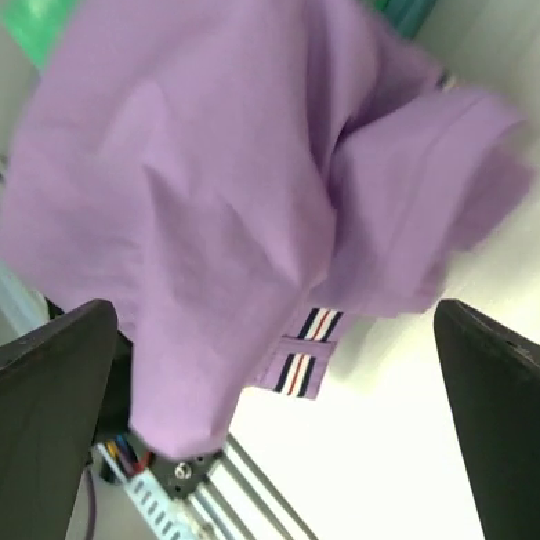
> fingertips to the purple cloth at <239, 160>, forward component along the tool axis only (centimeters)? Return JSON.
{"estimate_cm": 9.4}
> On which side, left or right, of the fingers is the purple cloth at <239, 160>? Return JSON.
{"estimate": "left"}
